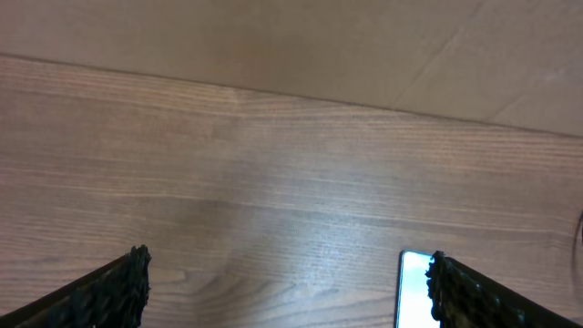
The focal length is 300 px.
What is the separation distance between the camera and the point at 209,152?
40.1cm

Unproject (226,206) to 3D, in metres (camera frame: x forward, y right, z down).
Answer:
(0.382, -0.085, 0.054)

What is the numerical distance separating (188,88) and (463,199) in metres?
0.422

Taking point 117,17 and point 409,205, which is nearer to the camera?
point 117,17

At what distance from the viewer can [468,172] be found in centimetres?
42.7

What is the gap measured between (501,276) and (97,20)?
0.590 meters

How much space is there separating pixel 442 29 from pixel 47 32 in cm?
45.7

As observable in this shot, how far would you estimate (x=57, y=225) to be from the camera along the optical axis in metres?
0.357

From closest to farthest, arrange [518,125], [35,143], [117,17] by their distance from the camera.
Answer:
[117,17] < [35,143] < [518,125]

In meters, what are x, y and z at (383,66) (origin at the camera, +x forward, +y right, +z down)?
(0.358, 0.110, -0.118)

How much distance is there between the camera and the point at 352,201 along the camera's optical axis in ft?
1.309

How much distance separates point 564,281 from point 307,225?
1.158ft

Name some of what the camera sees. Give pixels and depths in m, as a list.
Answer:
- phone (414, 291): 0.366 m

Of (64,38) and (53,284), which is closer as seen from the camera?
(53,284)

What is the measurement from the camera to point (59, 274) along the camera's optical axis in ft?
1.122

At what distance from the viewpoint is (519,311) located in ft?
0.212

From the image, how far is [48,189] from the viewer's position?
368mm

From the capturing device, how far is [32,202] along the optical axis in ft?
1.188
